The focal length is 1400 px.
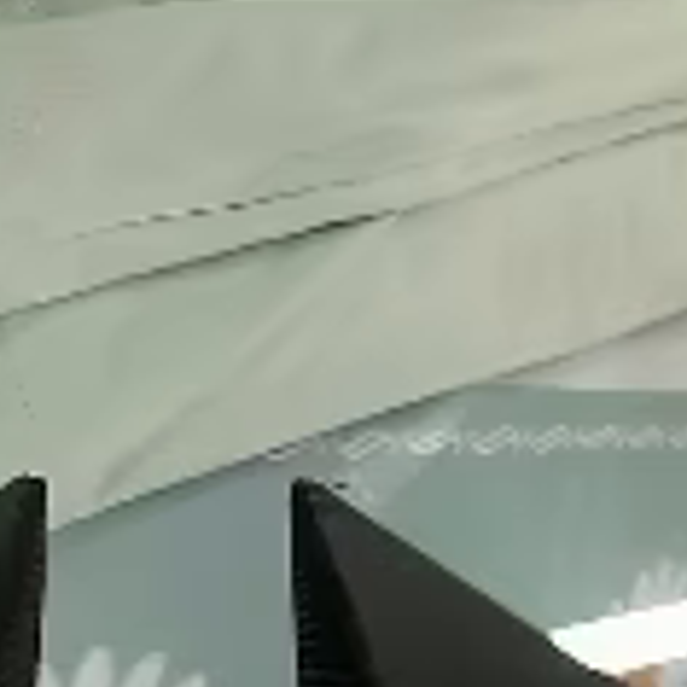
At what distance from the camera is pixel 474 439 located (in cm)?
46.3

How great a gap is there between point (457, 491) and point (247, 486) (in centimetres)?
10.2

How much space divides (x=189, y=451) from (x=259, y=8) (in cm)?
11.4

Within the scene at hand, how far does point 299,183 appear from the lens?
367mm

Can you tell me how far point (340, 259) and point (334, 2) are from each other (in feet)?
0.231

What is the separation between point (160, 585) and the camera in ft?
1.201

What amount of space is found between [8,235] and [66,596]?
95 mm

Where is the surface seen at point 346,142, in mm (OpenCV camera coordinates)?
(1, -54, 377)

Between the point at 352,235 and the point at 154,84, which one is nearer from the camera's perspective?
the point at 154,84

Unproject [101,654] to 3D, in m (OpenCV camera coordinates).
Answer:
(-0.062, 0.080, 0.356)

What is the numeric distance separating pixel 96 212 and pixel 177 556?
10.0cm

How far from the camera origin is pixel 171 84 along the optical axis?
0.327m

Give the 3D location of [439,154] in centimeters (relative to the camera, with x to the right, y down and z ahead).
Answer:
(2.8, -5.5, 40.9)

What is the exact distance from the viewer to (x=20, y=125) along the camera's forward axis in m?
0.298

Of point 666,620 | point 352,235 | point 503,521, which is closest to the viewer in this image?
point 352,235

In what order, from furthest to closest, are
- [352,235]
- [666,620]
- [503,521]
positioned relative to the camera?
[666,620]
[503,521]
[352,235]

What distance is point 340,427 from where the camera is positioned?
409 millimetres

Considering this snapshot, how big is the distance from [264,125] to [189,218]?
3.2cm

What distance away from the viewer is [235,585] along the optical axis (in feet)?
1.278

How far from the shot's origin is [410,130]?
0.396m

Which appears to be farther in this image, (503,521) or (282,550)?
(503,521)

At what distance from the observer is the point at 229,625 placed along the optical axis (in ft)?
1.284

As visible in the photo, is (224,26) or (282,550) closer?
(224,26)
